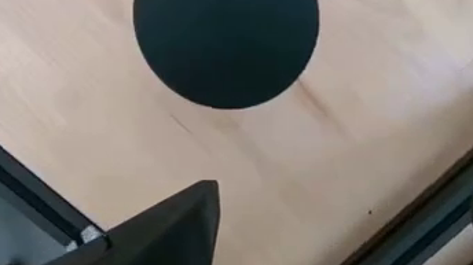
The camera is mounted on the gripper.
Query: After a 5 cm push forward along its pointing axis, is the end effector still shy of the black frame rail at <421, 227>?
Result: yep
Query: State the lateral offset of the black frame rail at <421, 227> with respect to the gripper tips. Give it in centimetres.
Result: right: 5.1 cm
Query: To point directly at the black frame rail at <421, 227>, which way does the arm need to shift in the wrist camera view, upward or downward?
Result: down
